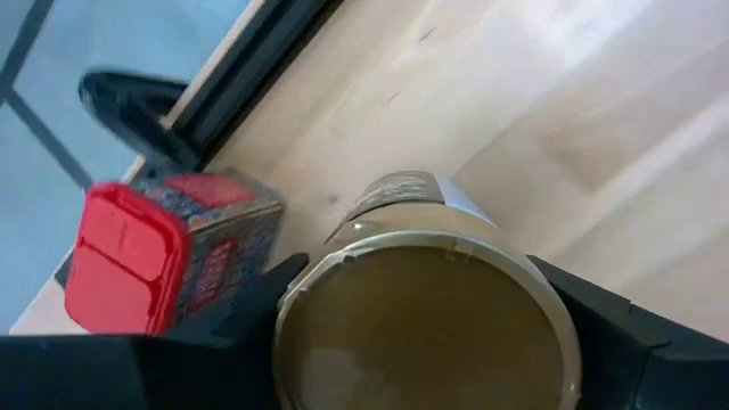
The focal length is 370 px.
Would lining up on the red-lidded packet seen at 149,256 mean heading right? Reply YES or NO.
NO.
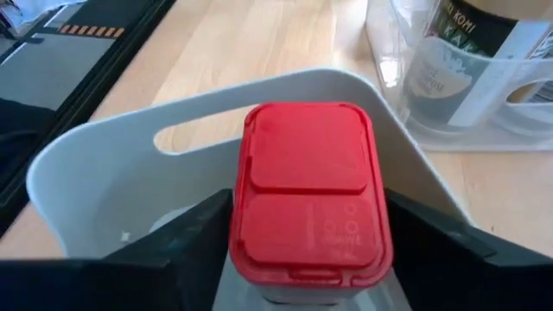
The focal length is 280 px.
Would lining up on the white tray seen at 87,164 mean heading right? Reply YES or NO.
NO.
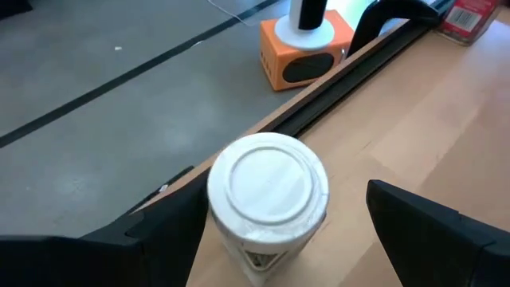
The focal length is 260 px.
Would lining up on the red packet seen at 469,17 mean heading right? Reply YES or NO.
YES.
